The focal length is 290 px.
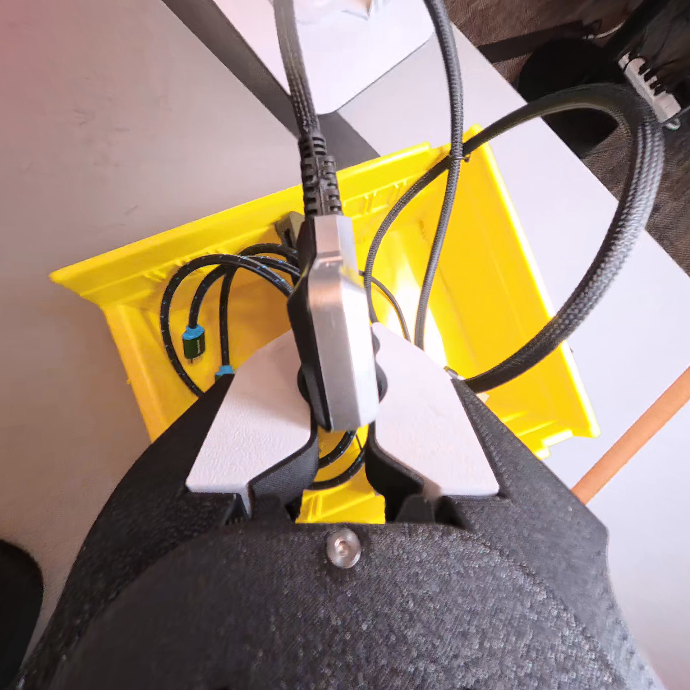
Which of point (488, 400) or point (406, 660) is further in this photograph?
point (488, 400)

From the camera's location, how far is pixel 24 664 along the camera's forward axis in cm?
25.9

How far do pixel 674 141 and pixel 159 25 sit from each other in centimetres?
162.5

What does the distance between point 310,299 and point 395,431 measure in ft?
0.13

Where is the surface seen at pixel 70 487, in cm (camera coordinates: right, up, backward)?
(-25.1, -13.1, -26.6)

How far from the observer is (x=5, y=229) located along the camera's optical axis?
270 mm

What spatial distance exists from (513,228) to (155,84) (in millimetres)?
351

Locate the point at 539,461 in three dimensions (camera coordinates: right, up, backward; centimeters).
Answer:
(4.7, -2.8, -7.0)

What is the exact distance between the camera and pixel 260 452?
0.227ft

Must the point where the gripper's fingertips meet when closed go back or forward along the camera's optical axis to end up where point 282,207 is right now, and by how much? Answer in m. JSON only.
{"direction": "forward", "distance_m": 0.039}

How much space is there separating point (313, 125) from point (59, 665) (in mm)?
139

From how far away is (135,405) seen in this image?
10.63 inches

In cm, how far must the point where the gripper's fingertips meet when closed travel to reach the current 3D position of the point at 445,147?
14.6

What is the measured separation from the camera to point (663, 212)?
3.407 ft

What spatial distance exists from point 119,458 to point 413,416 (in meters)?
0.31

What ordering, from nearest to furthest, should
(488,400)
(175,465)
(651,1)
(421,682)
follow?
1. (421,682)
2. (175,465)
3. (488,400)
4. (651,1)

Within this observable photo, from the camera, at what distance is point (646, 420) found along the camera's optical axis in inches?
11.13

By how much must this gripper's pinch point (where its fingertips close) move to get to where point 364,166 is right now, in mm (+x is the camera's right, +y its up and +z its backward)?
(13, 102, -35)

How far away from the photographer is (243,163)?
0.28m

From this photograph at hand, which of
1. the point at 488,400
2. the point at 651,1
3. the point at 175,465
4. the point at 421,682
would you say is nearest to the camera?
the point at 421,682

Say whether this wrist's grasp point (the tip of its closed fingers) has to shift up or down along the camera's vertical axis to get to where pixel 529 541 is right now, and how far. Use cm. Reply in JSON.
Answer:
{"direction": "down", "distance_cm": 4.5}

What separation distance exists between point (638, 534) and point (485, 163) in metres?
0.36

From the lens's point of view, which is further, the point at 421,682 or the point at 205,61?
the point at 205,61

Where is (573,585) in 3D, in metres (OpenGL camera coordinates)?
(0.039, -0.041, -0.049)

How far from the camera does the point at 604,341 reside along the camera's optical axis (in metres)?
0.29

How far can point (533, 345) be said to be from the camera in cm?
10.2

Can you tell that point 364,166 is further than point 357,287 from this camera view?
Yes
